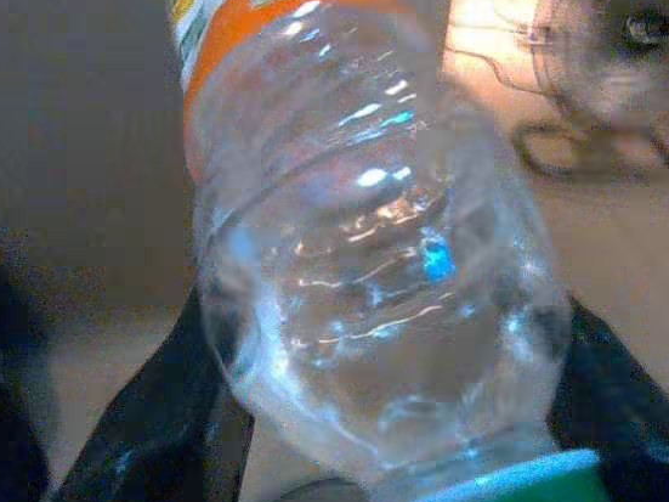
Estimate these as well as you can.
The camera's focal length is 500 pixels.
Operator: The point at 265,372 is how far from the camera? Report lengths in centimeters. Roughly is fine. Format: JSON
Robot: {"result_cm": 7}
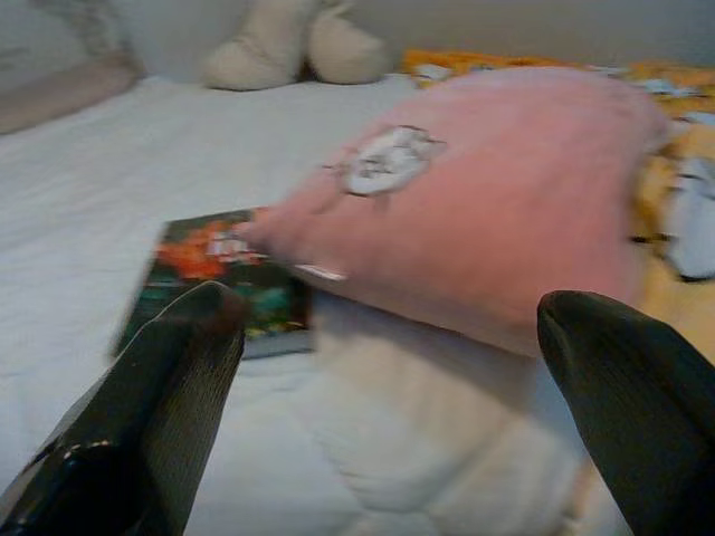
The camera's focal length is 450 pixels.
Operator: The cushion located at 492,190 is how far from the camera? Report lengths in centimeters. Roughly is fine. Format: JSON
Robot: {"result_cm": 28}
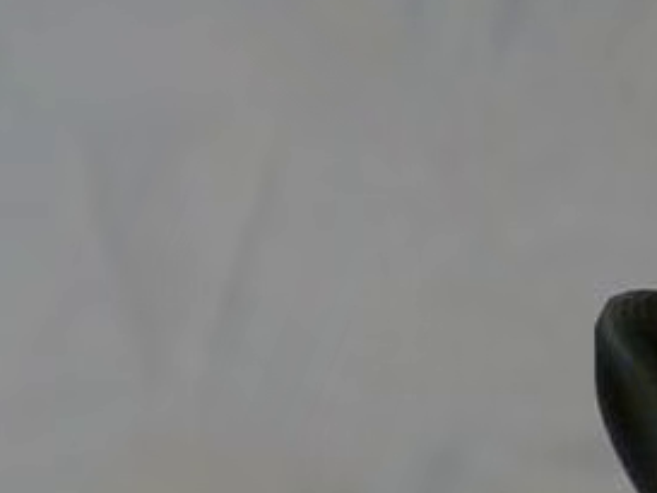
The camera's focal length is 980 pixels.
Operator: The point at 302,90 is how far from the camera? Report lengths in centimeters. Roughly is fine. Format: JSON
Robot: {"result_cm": 30}
